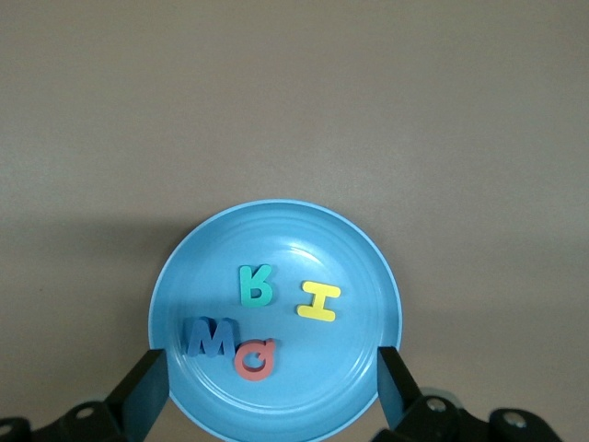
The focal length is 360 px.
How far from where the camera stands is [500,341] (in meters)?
0.315

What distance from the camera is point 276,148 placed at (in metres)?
0.299

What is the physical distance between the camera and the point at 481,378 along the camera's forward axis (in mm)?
314

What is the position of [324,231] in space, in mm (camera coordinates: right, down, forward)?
(23, 7, 291)

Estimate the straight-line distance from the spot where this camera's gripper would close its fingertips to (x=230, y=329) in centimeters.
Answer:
13.4

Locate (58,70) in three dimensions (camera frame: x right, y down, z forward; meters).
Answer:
(-0.192, -0.123, 0.285)

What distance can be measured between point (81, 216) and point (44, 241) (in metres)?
0.035

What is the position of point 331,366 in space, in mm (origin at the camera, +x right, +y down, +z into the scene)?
(30, 121, 298)

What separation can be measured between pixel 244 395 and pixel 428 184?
23.7 centimetres

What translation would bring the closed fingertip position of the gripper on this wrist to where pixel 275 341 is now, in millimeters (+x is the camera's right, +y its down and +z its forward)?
(-7, 39, 132)

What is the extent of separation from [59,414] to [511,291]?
0.397m

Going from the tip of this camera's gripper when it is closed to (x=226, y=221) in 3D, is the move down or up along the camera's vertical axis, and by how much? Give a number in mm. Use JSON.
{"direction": "up", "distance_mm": 61}

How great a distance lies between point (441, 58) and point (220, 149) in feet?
0.679

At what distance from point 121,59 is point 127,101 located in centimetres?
3.5

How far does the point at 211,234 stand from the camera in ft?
0.917

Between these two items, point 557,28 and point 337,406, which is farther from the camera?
point 557,28

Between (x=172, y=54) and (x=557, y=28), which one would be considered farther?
(x=557, y=28)

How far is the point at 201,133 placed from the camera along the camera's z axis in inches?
11.57

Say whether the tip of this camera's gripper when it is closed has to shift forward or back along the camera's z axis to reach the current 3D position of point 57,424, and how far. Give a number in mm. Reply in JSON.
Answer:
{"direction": "back", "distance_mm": 65}

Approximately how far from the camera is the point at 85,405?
105 mm

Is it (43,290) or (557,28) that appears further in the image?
(557,28)

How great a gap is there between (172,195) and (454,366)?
0.284 m

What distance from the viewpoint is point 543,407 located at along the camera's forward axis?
0.318 m

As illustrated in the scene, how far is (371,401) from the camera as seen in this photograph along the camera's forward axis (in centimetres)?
27.9

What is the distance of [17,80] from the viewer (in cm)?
28.3
